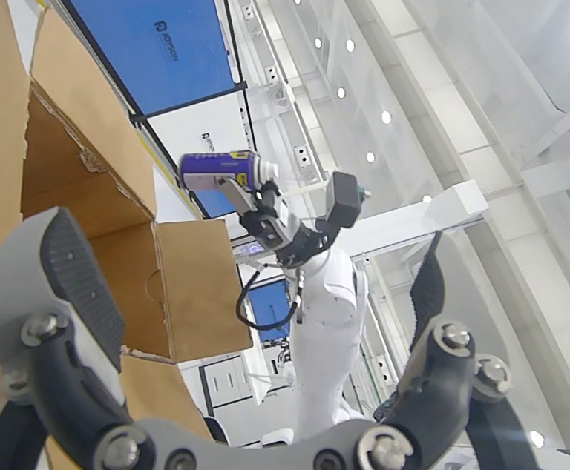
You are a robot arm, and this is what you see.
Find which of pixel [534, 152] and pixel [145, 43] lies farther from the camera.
Pixel [534, 152].
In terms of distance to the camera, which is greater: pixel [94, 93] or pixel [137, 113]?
Pixel [137, 113].
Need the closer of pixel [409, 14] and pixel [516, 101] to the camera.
Pixel [516, 101].
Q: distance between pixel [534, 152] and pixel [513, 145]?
0.29 meters.
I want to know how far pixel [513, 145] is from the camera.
4.70 meters.
